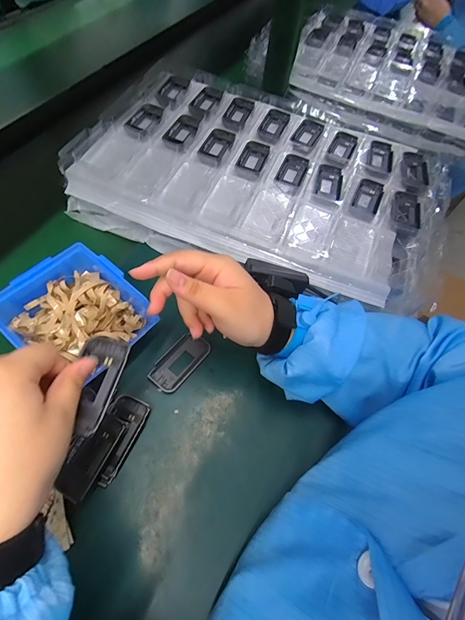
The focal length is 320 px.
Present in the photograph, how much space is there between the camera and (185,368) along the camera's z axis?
14.86 inches

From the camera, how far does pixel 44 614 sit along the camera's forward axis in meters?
0.154

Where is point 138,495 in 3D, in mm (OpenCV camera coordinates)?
(-93, 182, 317)

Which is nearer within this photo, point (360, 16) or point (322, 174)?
point (322, 174)

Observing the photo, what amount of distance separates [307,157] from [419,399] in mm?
374

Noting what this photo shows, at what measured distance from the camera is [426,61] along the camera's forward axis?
0.649 m

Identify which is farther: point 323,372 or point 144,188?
point 144,188

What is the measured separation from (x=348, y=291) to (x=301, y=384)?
14.2cm

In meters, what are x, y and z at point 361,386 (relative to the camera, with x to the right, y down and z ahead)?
(0.138, 0.081, 0.342)

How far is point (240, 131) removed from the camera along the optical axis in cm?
49.0

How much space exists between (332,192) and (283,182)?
72 millimetres

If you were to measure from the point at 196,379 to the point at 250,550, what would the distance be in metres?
0.171

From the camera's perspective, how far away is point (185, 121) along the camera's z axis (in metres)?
0.497

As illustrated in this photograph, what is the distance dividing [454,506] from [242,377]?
8.77 inches

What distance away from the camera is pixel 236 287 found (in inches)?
11.05

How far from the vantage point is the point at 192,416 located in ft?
1.169

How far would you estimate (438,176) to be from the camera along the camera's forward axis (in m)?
0.467

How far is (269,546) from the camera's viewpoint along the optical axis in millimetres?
255

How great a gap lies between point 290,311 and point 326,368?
63 millimetres

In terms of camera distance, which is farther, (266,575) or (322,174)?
(322,174)

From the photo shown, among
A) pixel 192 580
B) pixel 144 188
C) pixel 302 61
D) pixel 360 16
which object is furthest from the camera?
pixel 360 16

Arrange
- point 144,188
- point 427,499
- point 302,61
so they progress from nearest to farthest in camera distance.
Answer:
point 427,499, point 144,188, point 302,61

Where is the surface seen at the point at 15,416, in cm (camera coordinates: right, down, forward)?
(-12.2, 6.0, 18.2)
